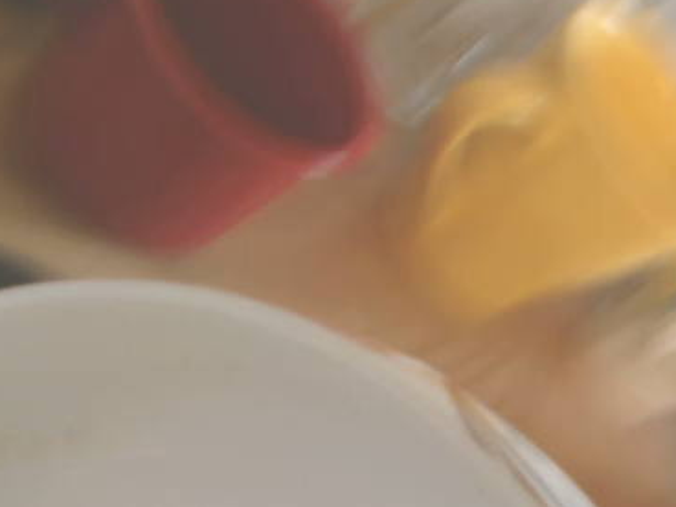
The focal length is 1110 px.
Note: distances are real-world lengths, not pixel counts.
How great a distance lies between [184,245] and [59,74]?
0.06 metres

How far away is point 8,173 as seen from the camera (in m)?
0.32

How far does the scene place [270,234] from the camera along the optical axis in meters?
0.39

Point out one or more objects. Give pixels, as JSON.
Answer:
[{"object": "yellow mug", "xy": [585, 179]}, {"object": "red cup", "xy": [201, 67]}]

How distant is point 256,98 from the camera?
1.181ft

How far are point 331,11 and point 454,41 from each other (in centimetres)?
20.6

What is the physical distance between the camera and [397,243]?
1.451 feet

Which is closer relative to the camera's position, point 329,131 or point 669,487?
point 329,131

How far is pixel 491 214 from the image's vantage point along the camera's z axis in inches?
15.86

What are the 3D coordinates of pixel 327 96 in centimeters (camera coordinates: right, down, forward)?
(-0.3, -4.9, 34.9)

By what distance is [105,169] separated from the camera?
12.39 inches

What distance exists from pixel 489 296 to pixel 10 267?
0.20 m

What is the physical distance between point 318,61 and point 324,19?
0.51 inches

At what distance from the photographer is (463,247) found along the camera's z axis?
16.47 inches

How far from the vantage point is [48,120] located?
32.3 centimetres

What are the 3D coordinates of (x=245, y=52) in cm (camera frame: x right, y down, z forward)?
(-2.9, -6.3, 35.6)

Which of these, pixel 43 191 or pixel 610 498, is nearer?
pixel 43 191

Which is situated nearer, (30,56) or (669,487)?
(30,56)
